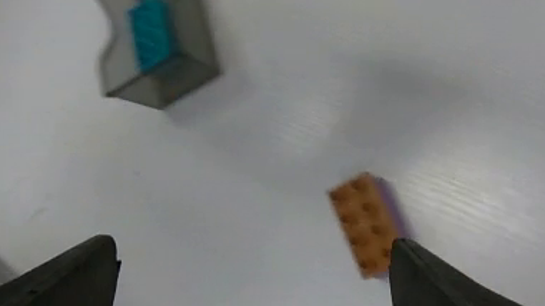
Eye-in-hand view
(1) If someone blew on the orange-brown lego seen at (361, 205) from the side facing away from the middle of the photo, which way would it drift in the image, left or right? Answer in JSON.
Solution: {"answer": "left"}
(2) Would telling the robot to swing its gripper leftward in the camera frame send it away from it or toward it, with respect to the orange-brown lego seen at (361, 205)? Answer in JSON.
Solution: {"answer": "away from it"}
